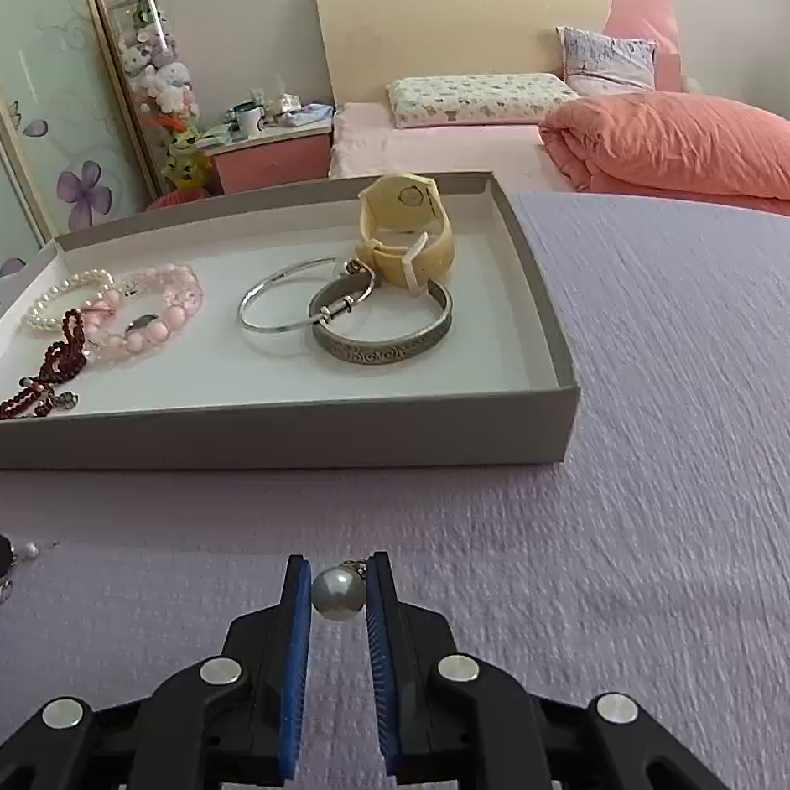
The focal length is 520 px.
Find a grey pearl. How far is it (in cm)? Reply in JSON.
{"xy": [338, 590], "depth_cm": 11.5}
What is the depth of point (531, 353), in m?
0.20
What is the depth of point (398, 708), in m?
0.07
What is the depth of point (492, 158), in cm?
116.7
